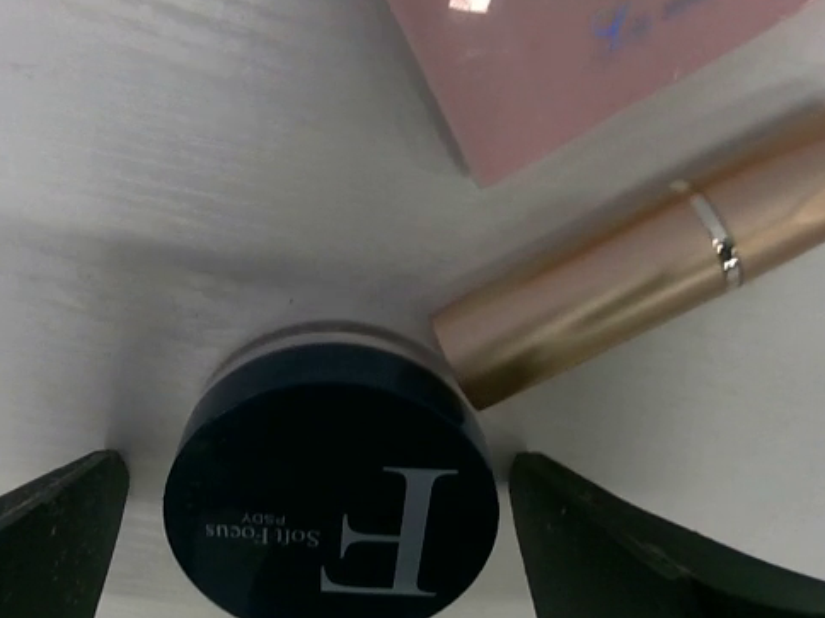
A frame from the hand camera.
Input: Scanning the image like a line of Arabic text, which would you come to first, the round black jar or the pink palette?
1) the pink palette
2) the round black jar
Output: 1
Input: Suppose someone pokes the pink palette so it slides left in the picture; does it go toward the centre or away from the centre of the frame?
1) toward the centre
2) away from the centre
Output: 1
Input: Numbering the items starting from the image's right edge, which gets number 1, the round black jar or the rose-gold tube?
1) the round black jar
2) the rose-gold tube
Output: 2
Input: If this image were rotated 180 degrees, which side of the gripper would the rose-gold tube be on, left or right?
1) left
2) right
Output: 1
